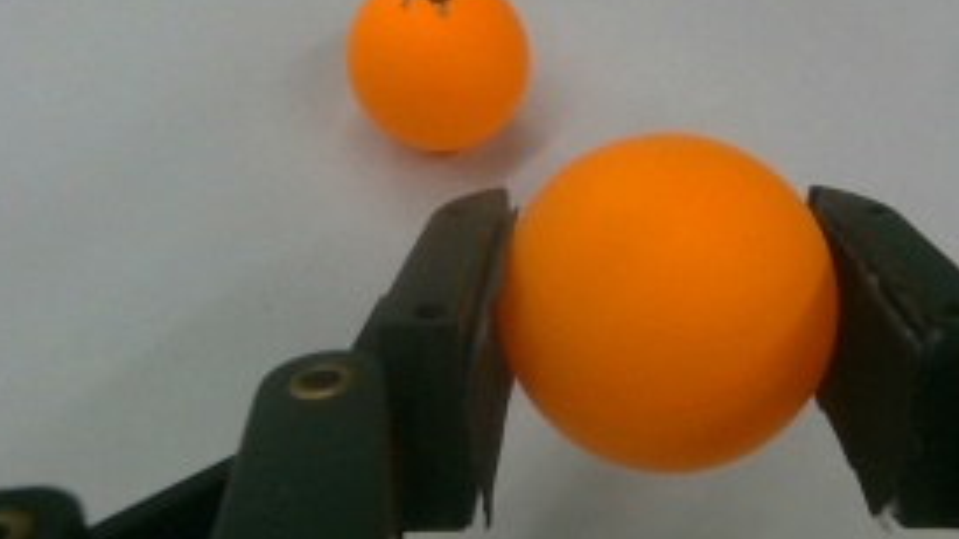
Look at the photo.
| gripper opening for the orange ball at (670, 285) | 3.3 centimeters |
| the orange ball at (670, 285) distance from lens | 6.9 centimeters |
